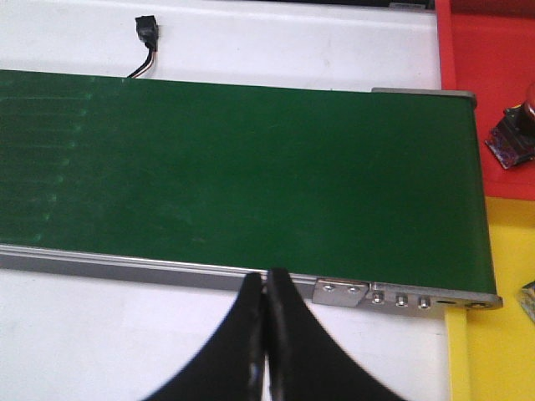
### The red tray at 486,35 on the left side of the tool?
no

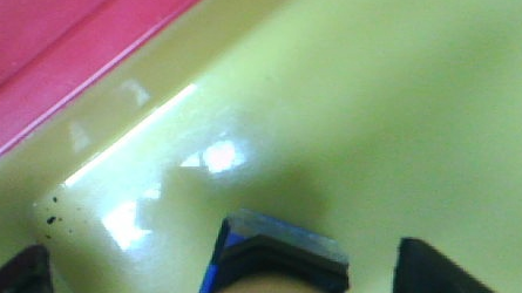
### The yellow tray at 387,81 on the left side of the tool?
no

